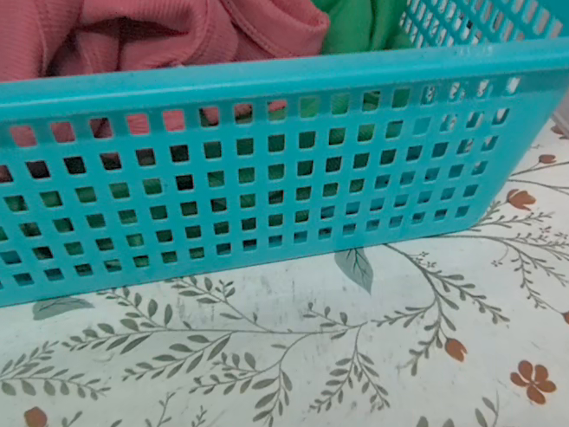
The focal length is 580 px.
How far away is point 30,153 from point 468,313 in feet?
0.56

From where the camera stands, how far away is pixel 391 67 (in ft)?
0.57

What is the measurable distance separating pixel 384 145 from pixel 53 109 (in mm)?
108

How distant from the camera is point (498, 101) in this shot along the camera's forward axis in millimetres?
202

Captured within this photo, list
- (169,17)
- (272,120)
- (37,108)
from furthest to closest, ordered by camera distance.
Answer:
(169,17) → (272,120) → (37,108)

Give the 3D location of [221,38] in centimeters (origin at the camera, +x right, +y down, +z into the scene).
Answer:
(-2.5, -7.0, 25.6)

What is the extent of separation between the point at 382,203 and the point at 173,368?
10.2 cm

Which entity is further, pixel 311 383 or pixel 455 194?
pixel 455 194

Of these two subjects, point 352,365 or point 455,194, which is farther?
point 455,194

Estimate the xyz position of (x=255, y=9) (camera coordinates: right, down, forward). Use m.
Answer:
(-0.011, -0.082, 0.255)

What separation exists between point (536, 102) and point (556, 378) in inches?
3.90

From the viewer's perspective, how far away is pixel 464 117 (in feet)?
0.67

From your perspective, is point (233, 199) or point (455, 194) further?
point (455, 194)

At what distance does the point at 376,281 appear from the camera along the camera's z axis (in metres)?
0.25

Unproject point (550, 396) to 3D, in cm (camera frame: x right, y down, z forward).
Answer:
(10.1, 6.4, 20.8)

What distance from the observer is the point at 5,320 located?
24.5 centimetres

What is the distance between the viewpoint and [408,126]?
8.00 inches

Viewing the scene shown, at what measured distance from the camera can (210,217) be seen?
226mm

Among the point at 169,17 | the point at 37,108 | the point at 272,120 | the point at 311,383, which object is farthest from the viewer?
the point at 169,17

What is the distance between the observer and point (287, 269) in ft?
0.85

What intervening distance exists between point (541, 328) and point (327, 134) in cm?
11.9

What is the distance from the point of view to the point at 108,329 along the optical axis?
0.24m

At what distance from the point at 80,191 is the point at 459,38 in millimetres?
204
